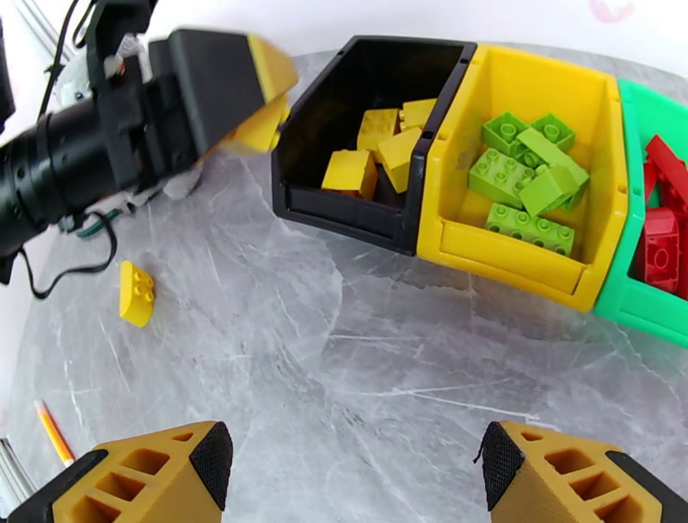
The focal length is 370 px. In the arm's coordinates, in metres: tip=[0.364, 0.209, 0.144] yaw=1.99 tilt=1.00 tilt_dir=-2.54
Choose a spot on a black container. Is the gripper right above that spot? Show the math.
Black container: at (378, 71)
Where the gripper would land: (416, 442)
Gap right in the image: about 0.000 m
Gap up in the image: about 0.311 m
Image right, in the arm's axes = (cos(yaw), sin(yaw)) = (cos(1.99), sin(1.99)) = (-0.407, 0.913)
Image up, in the arm's axes = (-sin(yaw), cos(yaw)) = (-0.913, -0.407)
Move = gap right * image right + gap up * image up = 0.000 * (-0.407, 0.913) + 0.311 * (-0.913, -0.407) = (-0.284, -0.127) m
Target = tip + move = (0.364, 0.209) + (-0.284, -0.127) = (0.080, 0.082) m
Length of the move = sqrt((-0.284)^2 + (-0.127)^2) = 0.311 m
Lined up (within 0.02 m)? 0.311 >= 0.02, so no
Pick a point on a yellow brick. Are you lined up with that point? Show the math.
Yellow brick: at (352, 171)
Where the gripper would land: (416, 442)
Gap right in the image: about -0.030 m
Gap up in the image: about 0.192 m
Image right, in the arm's axes = (cos(yaw), sin(yaw)) = (cos(1.99), sin(1.99)) = (-0.407, 0.913)
Image up, in the arm's axes = (-sin(yaw), cos(yaw)) = (-0.913, -0.407)
Move = gap right * image right + gap up * image up = -0.030 * (-0.407, 0.913) + 0.192 * (-0.913, -0.407) = (-0.163, -0.106) m
Target = tip + move = (0.364, 0.209) + (-0.163, -0.106) = (0.201, 0.103) m
Length of the move = sqrt((-0.163)^2 + (-0.106)^2) = 0.194 m
Lined up (within 0.02 m)? 0.194 >= 0.02, so no
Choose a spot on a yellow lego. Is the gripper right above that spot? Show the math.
Yellow lego: at (137, 286)
Where the gripper would land: (416, 442)
Gap right in the image: about -0.248 m
Gap up in the image: about 0.127 m
Image right, in the arm's axes = (cos(yaw), sin(yaw)) = (cos(1.99), sin(1.99)) = (-0.407, 0.913)
Image up, in the arm's axes = (-sin(yaw), cos(yaw)) = (-0.913, -0.407)
Move = gap right * image right + gap up * image up = -0.248 * (-0.407, 0.913) + 0.127 * (-0.913, -0.407) = (-0.015, -0.278) m
Target = tip + move = (0.364, 0.209) + (-0.015, -0.278) = (0.349, -0.069) m
Length of the move = sqrt((-0.015)^2 + (-0.278)^2) = 0.278 m
Lined up (within 0.02 m)? 0.278 >= 0.02, so no
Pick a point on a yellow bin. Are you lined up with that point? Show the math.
Yellow bin: at (531, 86)
Where the gripper would land: (416, 442)
Gap right in the image: about 0.128 m
Gap up in the image: about 0.243 m
Image right, in the arm's axes = (cos(yaw), sin(yaw)) = (cos(1.99), sin(1.99)) = (-0.407, 0.913)
Image up, in the arm's axes = (-sin(yaw), cos(yaw)) = (-0.913, -0.407)
Move = gap right * image right + gap up * image up = 0.128 * (-0.407, 0.913) + 0.243 * (-0.913, -0.407) = (-0.274, 0.018) m
Target = tip + move = (0.364, 0.209) + (-0.274, 0.018) = (0.090, 0.227) m
Length of the move = sqrt((-0.274)^2 + 0.018^2) = 0.275 m
Lined up (within 0.02 m)? 0.275 >= 0.02, so no
